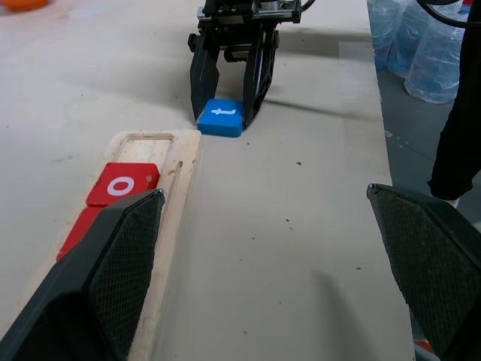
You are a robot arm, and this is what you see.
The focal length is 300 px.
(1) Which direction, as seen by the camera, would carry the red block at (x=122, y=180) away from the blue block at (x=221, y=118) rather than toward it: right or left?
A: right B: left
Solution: B
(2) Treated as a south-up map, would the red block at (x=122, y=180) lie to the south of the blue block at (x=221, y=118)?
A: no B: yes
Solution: A
